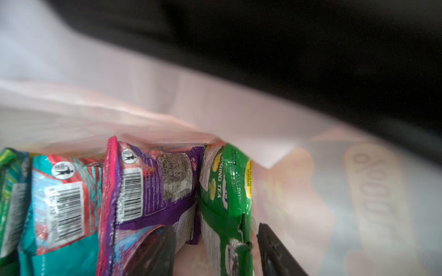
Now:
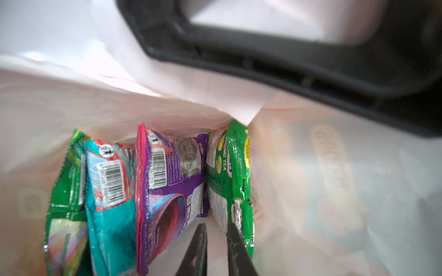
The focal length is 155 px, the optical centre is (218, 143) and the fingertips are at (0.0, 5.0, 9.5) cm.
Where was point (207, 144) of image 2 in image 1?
[202, 159]
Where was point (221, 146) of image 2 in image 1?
[216, 167]
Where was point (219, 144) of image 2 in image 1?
[214, 163]
